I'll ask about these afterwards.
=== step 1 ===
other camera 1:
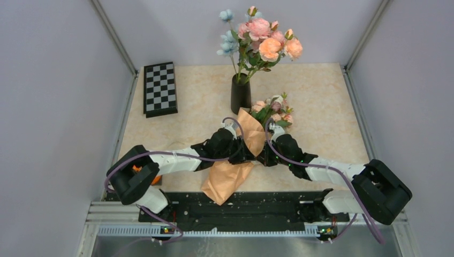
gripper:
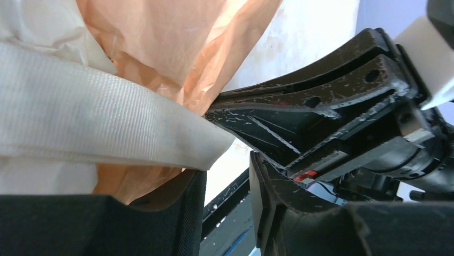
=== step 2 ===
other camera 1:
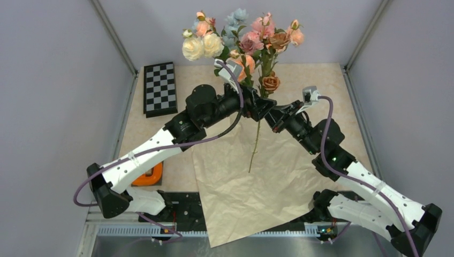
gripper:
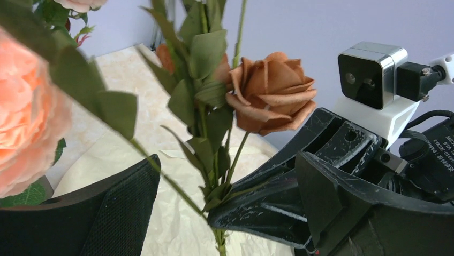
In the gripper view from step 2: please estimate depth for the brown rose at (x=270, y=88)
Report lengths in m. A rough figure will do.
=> 0.11
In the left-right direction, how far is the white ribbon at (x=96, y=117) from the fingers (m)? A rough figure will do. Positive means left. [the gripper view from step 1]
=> +0.05
